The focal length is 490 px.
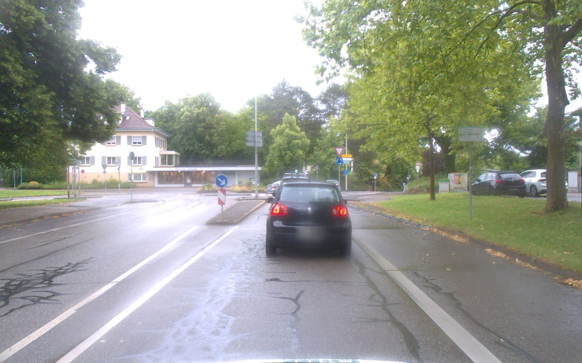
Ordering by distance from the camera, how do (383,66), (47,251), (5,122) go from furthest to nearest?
1. (5,122)
2. (383,66)
3. (47,251)

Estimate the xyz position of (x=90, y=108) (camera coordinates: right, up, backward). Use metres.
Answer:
(-10.16, 3.32, -24.18)

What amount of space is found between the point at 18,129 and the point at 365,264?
18.8 m

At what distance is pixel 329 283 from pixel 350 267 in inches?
55.2

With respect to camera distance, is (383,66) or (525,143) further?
(525,143)

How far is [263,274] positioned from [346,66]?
7554 millimetres

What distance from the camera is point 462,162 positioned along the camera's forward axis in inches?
1970

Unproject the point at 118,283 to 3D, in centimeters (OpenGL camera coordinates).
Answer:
(-255, -145, -704)

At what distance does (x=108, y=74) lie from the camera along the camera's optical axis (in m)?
24.6

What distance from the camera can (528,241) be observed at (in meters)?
10.8

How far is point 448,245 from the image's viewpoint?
11828mm

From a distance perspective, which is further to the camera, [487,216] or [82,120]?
[82,120]

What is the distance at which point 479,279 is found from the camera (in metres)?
7.72

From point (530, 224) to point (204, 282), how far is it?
9.95 metres

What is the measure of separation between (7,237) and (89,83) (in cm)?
1181

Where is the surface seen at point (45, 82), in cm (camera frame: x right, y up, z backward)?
(-1243, 454, -2428)

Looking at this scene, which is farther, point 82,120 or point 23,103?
point 82,120

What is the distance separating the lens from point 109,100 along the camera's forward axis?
2768 cm

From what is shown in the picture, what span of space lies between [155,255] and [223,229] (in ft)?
15.6

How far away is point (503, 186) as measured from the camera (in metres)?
26.1

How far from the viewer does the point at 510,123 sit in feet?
137

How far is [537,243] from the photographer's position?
10.5 meters

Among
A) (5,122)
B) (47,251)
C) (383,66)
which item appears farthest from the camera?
(5,122)
